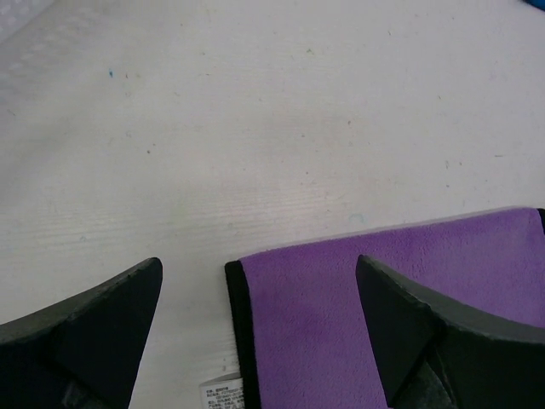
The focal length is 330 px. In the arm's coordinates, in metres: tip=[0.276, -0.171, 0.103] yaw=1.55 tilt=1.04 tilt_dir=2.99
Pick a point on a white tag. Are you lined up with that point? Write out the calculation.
White tag: pixel (222, 392)
Spot straight below the gripper: (234, 264)
Gap right in the image ≈ -0.005 m
Gap up in the image ≈ -0.086 m
Image right, in the arm's axes = (cos(yaw), sin(yaw)) = (cos(1.55), sin(1.55)) = (0.021, 1.000)
Image up, in the arm's axes = (-sin(yaw), cos(yaw)) = (-1.000, 0.021)
Move = gap right × image right + gap up × image up = -0.005 × (0.021, 1.000) + (-0.086) × (-1.000, 0.021) = (0.086, -0.007) m
New position = tip + move = (0.276, -0.171) + (0.086, -0.007) = (0.362, -0.178) m
Distance to move = √(0.086² + (-0.007)²) = 0.086 m
Lined up (within 0.02 m)? 0.086 ≥ 0.02, so no
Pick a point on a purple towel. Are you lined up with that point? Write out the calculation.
Purple towel: pixel (483, 260)
Spot straight below the gripper: (234, 264)
Gap right in the image ≈ 0.223 m
Gap up in the image ≈ 0.005 m
Image right, in the arm's axes = (cos(yaw), sin(yaw)) = (cos(1.55), sin(1.55)) = (0.021, 1.000)
Image up, in the arm's axes = (-sin(yaw), cos(yaw)) = (-1.000, 0.021)
Move = gap right × image right + gap up × image up = 0.223 × (0.021, 1.000) + 0.005 × (-1.000, 0.021) = (0.000, 0.223) m
New position = tip + move = (0.276, -0.171) + (0.000, 0.223) = (0.276, 0.052) m
Distance to move = √(0.000² + 0.223²) = 0.223 m
Lined up (within 0.02 m)? 0.223 ≥ 0.02, so no
